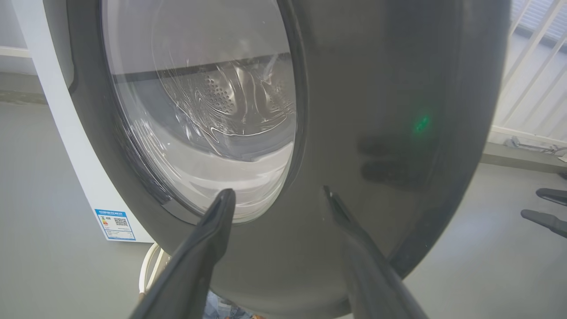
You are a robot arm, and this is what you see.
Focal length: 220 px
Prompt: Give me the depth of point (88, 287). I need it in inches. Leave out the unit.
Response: 17.9

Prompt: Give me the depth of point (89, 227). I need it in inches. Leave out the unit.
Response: 22.3

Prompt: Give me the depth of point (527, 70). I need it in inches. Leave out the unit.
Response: 42.9

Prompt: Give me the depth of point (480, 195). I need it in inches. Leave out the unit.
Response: 40.2

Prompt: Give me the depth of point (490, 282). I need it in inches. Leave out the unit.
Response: 25.1

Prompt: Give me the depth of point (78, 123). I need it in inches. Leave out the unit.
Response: 14.1

